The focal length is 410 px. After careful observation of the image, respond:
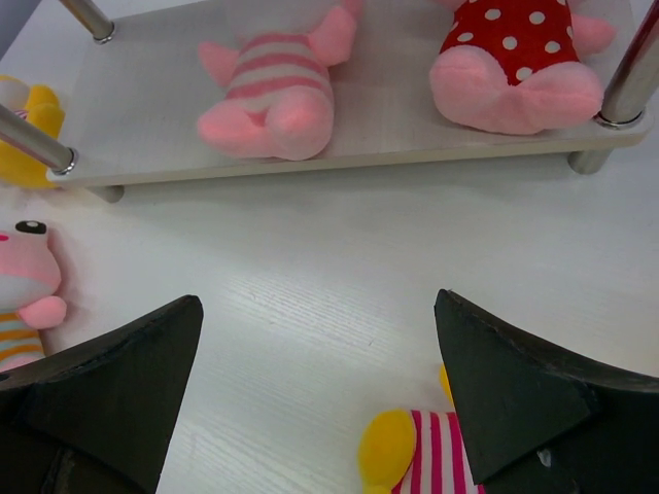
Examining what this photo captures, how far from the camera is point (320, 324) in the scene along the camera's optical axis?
0.337 metres

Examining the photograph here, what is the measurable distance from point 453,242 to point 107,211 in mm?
360

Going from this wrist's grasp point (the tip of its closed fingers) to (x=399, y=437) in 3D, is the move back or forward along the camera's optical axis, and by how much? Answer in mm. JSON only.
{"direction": "forward", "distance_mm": 81}

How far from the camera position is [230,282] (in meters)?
0.372

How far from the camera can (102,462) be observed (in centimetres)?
8.5

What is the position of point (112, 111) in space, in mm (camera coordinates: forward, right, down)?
(382, -207, -131)

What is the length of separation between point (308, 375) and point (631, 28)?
1.133 ft

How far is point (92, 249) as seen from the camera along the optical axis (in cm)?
42.6

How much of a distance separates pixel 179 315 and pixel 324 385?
0.216 m

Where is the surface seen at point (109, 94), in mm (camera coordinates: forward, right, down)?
(391, -215, -151)

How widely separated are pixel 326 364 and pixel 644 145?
0.306 meters

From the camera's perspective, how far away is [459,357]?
0.399 ft

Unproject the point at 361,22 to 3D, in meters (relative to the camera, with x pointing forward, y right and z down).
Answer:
(0.348, 0.026, -0.197)

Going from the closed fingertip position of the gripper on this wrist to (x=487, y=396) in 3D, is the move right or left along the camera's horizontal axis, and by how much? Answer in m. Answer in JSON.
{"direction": "right", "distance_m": 0.044}

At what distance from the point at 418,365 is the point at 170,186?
0.306m

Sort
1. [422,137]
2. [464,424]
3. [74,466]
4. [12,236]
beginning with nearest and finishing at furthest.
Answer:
1. [74,466]
2. [464,424]
3. [422,137]
4. [12,236]

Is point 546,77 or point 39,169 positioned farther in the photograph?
point 39,169

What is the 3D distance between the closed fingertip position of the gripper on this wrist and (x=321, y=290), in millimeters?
199

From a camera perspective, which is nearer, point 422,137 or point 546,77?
point 546,77

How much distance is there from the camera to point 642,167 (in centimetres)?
31.3

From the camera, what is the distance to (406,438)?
9.07 inches

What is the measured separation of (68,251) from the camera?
43.4 centimetres

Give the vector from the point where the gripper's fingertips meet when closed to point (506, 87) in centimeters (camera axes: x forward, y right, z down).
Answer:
(8.6, 10.7, -11.4)

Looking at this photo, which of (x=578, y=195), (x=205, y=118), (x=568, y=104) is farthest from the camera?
(x=578, y=195)

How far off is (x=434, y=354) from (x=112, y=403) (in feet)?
0.842

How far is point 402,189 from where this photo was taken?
0.359 metres

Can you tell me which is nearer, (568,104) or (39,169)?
(568,104)
